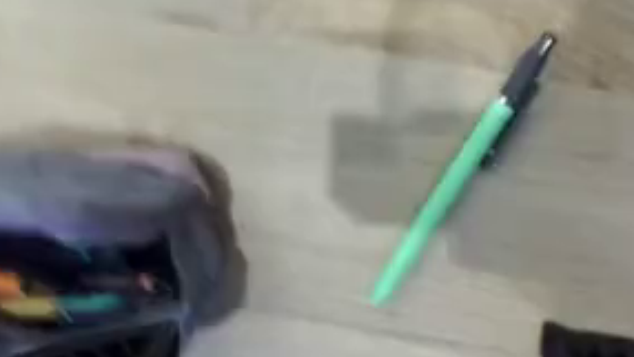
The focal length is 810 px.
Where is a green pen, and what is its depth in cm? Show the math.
Location: (475, 158)
Edges: (376, 304), (553, 38)
Size in pixels = √((553 − 376)² + (304 − 38)²) = 320 px
Physical size ≈ 14.7 cm
Distance = focal length × physical size ÷ size in pixels = 810 × 14.7 ÷ 320 = 37.2 cm
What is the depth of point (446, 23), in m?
0.351
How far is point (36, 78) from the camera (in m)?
0.392
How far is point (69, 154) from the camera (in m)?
0.398
